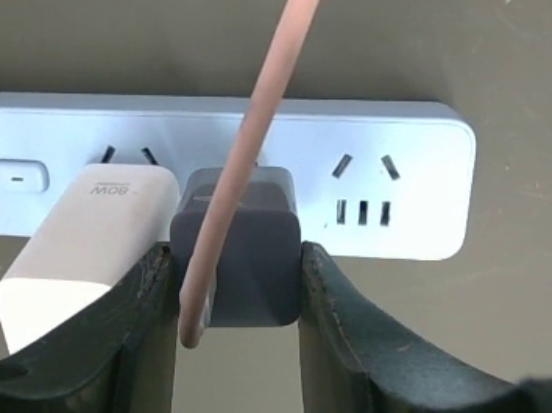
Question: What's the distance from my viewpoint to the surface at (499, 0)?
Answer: 18.0 centimetres

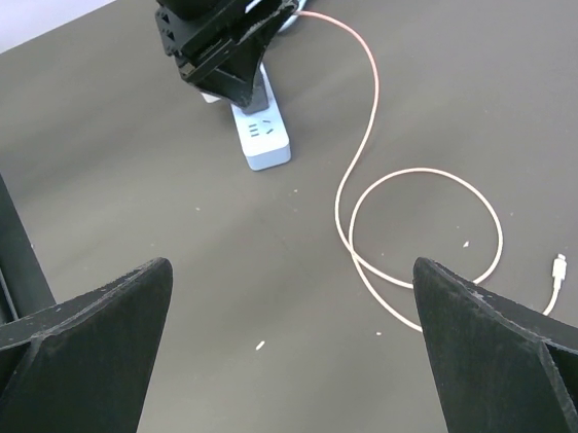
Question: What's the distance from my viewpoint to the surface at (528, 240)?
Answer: 32.5 centimetres

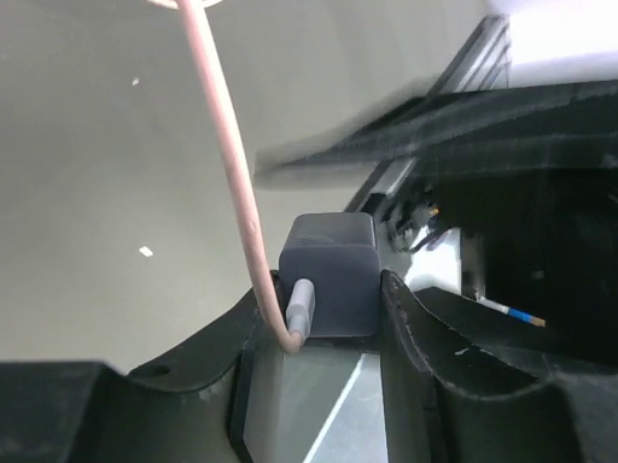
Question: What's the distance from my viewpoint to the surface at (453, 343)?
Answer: 8.7 centimetres

